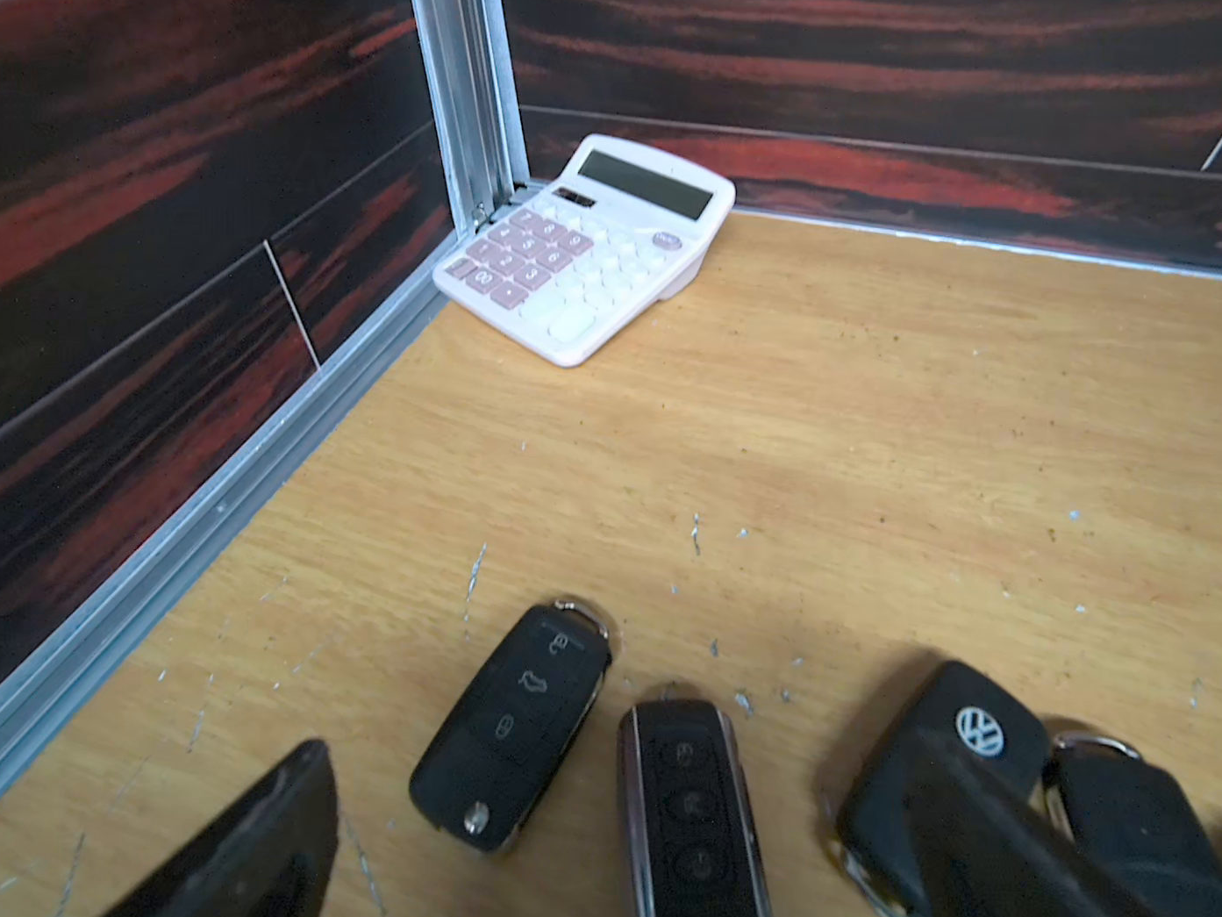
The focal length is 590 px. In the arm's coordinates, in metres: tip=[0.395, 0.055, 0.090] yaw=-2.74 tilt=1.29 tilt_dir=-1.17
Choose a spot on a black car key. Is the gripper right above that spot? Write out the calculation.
Black car key: at (489, 762)
Going straight down, the gripper lands at: (615, 898)
Error right in the image: about -0.035 m
Error up in the image: about 0.026 m
Image right, in the arm's axes = (cos(yaw), sin(yaw)) = (cos(-2.74), sin(-2.74)) = (-0.920, -0.391)
Image up, in the arm's axes = (-sin(yaw), cos(yaw)) = (0.391, -0.920)
Move = error right * image right + error up * image up = -0.035 * (-0.920, -0.391) + 0.026 * (0.391, -0.920) = (0.042, -0.010) m
New position = tip + move = (0.395, 0.055) + (0.042, -0.010) = (0.437, 0.045) m
Length of the move = sqrt(0.042^2 + (-0.010)^2) = 0.043 m
Lined up (within 0.02 m)? 0.043 >= 0.02, so no
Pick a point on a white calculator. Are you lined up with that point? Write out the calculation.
White calculator: at (601, 247)
Going straight down, the gripper lands at: (615, 898)
Error right in the image: about -0.007 m
Error up in the image: about 0.281 m
Image right, in the arm's axes = (cos(yaw), sin(yaw)) = (cos(-2.74), sin(-2.74)) = (-0.920, -0.391)
Image up, in the arm's axes = (-sin(yaw), cos(yaw)) = (0.391, -0.920)
Move = error right * image right + error up * image up = -0.007 * (-0.920, -0.391) + 0.281 * (0.391, -0.920) = (0.116, -0.256) m
New position = tip + move = (0.395, 0.055) + (0.116, -0.256) = (0.511, -0.201) m
Length of the move = sqrt(0.116^2 + (-0.256)^2) = 0.281 m
Lined up (within 0.02 m)? 0.281 >= 0.02, so no
